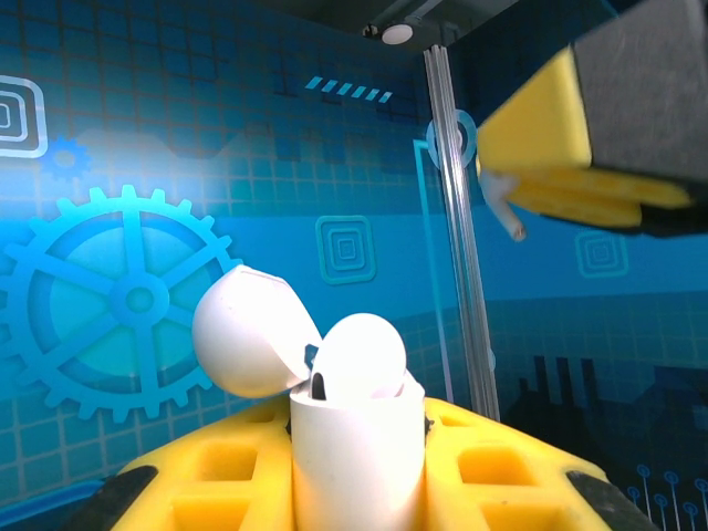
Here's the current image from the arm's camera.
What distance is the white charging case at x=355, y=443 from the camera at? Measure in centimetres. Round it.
It's 6 centimetres away.

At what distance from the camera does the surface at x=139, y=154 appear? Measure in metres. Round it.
0.55 metres.

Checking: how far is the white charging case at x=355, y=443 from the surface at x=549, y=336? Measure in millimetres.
Somewhere around 795 millimetres.

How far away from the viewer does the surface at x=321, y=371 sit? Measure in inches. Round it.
Depth: 3 inches.

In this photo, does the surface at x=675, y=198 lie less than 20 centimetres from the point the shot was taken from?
Yes

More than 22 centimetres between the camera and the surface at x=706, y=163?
No

